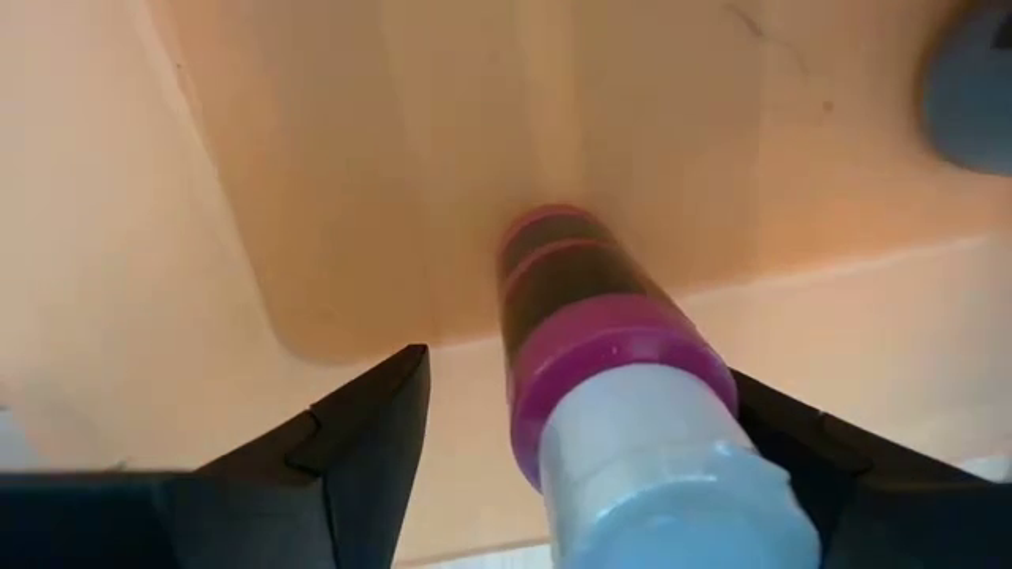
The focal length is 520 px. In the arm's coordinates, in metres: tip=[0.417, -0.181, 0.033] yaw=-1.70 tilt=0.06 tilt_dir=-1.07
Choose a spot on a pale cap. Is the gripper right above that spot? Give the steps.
Pale cap: pixel (609, 389)
Spot straight below the gripper: (532, 297)
Gap right in the image ≈ 0.002 m
Gap up in the image ≈ 0.017 m, ignoring height (the point only appears below the landing spot because of the viewpoint)
Image right, in the arm's axes = (cos(yaw), sin(yaw)) = (cos(-1.70), sin(-1.70)) = (-0.129, -0.992)
Image up, in the arm's axes = (-sin(yaw), cos(yaw)) = (0.992, -0.129)
Move = gap right × image right + gap up × image up = 0.002 × (-0.129, -0.992) + 0.017 × (0.992, -0.129) = (0.017, -0.004) m
New position = tip + move = (0.417, -0.181) + (0.017, -0.004) = (0.434, -0.185) m
Length of the move = √(0.017² + (-0.004)²) = 0.017 m
Lined up (within 0.02 m)? 0.017 < 0.02, so yes
